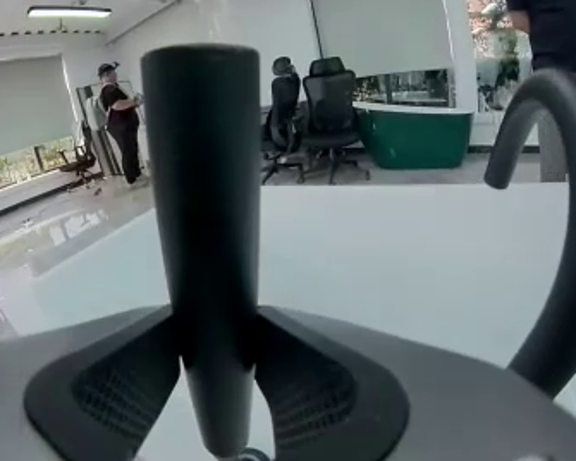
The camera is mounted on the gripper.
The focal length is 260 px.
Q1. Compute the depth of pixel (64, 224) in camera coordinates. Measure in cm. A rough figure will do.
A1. Roughly 237 cm from the viewpoint.

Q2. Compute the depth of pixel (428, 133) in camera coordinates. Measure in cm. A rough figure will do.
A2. Roughly 218 cm from the viewpoint.

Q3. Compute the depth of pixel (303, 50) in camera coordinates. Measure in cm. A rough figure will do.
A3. Roughly 275 cm from the viewpoint.

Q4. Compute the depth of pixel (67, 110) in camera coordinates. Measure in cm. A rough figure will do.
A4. Roughly 332 cm from the viewpoint.

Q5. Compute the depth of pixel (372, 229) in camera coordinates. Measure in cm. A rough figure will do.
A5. Roughly 66 cm from the viewpoint.

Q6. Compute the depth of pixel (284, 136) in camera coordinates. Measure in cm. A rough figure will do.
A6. Roughly 230 cm from the viewpoint.

